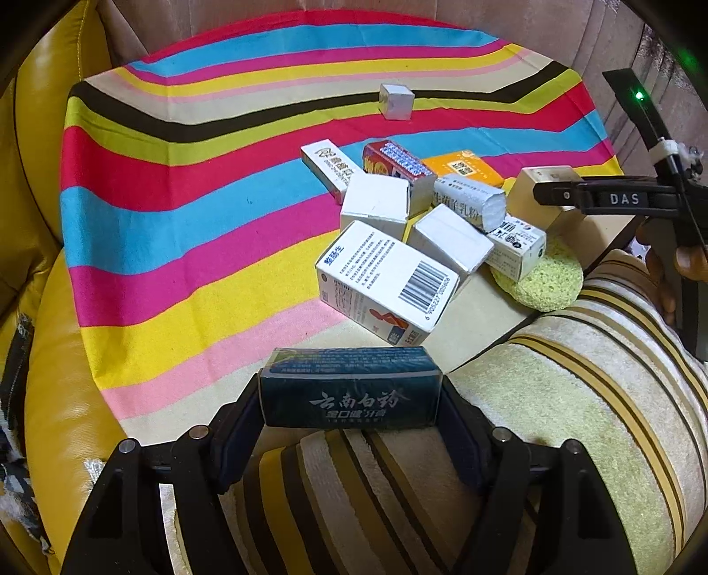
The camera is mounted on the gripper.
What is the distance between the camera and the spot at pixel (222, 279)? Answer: approx. 17.3 cm
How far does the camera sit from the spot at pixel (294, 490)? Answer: approx. 8.0 cm
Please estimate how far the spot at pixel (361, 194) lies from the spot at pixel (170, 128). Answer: approx. 28.9 cm
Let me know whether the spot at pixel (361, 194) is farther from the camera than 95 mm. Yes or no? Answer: yes
